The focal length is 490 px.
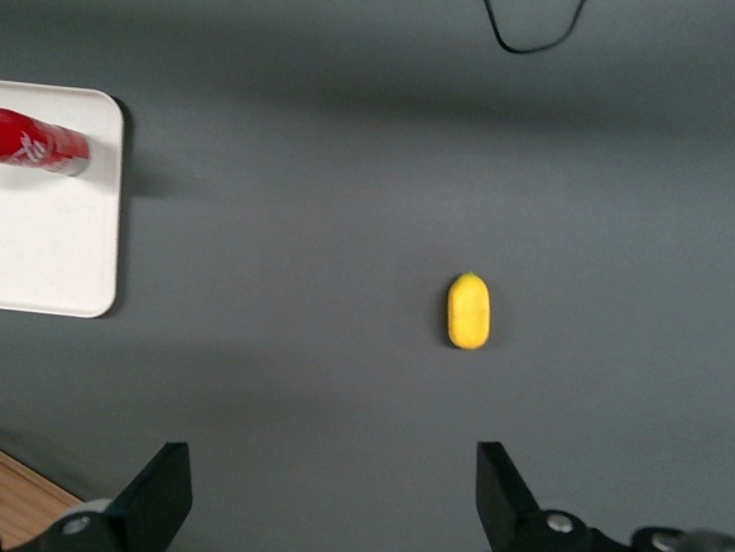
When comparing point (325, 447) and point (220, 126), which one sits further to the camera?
point (325, 447)

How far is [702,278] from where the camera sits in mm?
597

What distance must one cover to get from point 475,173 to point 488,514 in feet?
1.655

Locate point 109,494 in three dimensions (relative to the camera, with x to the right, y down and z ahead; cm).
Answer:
(-33.2, 28.1, 61.0)

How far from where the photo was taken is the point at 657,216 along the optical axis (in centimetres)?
59.0

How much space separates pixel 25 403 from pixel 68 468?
0.098 metres

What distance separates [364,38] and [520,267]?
1.070 ft

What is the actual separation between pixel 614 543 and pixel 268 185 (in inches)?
21.06

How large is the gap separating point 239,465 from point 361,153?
417 mm

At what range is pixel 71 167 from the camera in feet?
1.788

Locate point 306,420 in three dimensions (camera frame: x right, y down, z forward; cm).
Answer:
(-7.7, 18.0, 60.4)

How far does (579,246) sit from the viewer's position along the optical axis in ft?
1.939

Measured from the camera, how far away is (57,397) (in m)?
0.597

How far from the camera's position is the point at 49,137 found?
49.6 centimetres

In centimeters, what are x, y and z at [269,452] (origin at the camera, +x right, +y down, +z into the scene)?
(-12.4, 22.4, 60.7)

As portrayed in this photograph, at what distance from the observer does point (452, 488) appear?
616 mm

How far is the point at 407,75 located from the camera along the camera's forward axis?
1.869 feet

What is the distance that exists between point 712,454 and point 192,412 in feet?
2.171

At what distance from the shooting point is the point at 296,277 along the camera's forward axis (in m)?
0.588
